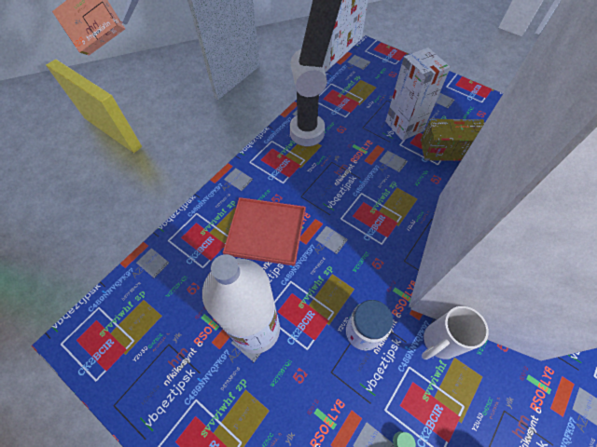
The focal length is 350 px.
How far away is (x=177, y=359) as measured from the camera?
2.066 feet

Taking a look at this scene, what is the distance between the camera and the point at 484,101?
944 mm

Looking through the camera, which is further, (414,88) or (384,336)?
(414,88)

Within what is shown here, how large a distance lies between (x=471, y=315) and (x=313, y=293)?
279mm

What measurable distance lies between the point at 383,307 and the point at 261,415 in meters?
0.275

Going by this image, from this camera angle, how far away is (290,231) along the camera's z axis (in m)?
0.752

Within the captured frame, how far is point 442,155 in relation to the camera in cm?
83.1

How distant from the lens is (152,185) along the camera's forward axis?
1.893 meters

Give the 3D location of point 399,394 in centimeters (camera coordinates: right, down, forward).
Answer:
(17.5, 29.5, 60.0)

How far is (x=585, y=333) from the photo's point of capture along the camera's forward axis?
0.487m

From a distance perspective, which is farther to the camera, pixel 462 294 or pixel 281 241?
pixel 281 241

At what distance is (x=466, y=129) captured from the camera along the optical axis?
0.798 meters

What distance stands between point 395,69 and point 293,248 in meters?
0.646

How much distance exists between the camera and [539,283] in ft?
1.418

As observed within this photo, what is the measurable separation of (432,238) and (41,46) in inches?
107.18

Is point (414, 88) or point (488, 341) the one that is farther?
point (414, 88)

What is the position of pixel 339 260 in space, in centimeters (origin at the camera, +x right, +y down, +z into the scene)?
(8.4, 7.6, 72.2)
